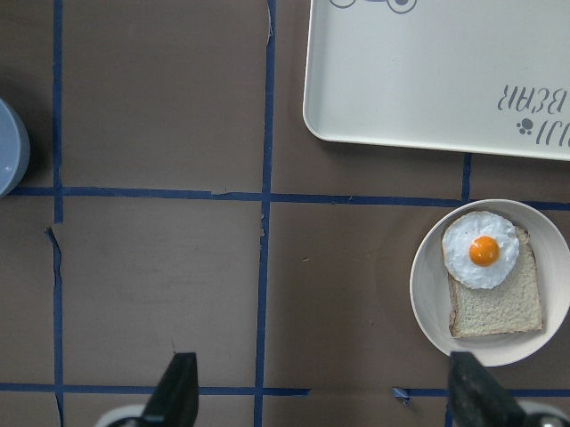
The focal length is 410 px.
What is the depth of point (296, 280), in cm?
50.0
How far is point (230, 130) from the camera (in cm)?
48.3
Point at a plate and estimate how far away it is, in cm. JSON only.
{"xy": [501, 349], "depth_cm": 50.1}
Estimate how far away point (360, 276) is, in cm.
50.2
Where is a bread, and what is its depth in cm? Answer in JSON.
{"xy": [503, 309], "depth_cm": 49.4}
